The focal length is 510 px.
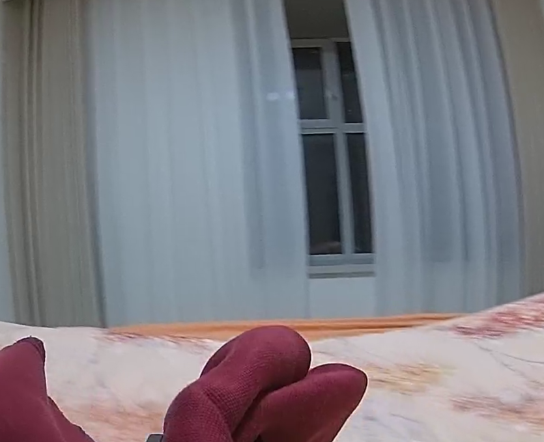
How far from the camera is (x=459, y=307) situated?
2692 mm

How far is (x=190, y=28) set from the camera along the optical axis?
2.81 metres

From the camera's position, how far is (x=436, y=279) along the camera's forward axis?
2.71 meters

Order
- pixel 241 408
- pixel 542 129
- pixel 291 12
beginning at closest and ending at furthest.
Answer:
pixel 241 408 → pixel 542 129 → pixel 291 12

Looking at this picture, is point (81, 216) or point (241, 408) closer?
point (241, 408)

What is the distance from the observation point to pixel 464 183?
8.959 feet

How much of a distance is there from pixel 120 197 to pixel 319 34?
180.8cm

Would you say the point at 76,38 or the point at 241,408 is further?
the point at 76,38

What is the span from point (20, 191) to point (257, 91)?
4.853 ft

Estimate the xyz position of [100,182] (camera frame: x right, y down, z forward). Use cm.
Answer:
(-96.1, -24.3, 279.3)

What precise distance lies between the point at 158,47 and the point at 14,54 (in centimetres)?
91.2

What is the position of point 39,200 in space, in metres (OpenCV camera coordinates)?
(-1.323, -0.157, 2.738)

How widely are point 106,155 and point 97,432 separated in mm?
2539

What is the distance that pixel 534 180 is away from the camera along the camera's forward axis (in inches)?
105.04

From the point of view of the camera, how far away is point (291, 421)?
0.443ft

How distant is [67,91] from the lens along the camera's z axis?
277.3cm

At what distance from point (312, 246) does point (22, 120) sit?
203.3cm

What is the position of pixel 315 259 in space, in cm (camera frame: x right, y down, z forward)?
(27.3, 23.4, 318.6)

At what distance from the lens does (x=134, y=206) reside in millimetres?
2785

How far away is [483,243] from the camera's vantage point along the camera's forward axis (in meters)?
2.71

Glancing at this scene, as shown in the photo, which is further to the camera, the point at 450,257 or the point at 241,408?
the point at 450,257

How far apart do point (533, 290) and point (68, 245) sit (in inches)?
105.00

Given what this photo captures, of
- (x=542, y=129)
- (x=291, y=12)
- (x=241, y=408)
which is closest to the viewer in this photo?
(x=241, y=408)
